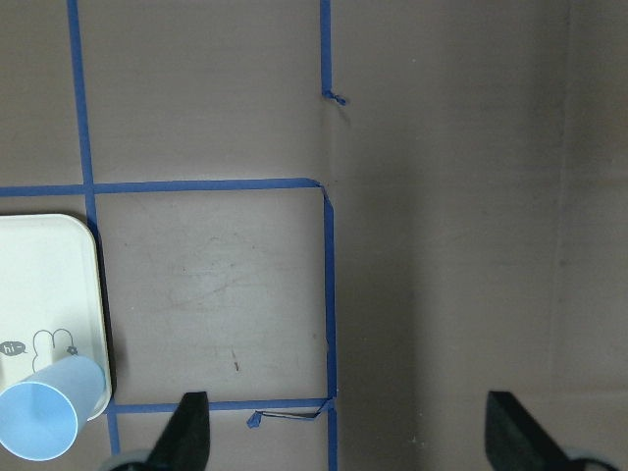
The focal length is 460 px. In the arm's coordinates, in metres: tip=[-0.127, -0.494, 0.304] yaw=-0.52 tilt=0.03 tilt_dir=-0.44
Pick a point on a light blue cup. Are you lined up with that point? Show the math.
Light blue cup: at (46, 407)
Where the gripper would land: (322, 259)
Offset right in the picture: about -0.284 m
Offset up in the picture: about -0.143 m
Picture right, in the arm's axes = (cos(yaw), sin(yaw)) = (cos(-0.52), sin(-0.52)) = (0.868, -0.497)
Picture up, in the arm's axes = (-sin(yaw), cos(yaw)) = (0.497, 0.868)
Move = offset right * picture right + offset up * picture up = -0.284 * (0.868, -0.497) + (-0.143) * (0.497, 0.868) = (-0.318, 0.017) m
Target = tip + move = (-0.127, -0.494) + (-0.318, 0.017) = (-0.445, -0.477) m
Length of the move = sqrt((-0.318)^2 + 0.017^2) = 0.318 m
Lined up (within 0.02 m)? 0.318 >= 0.02, so no
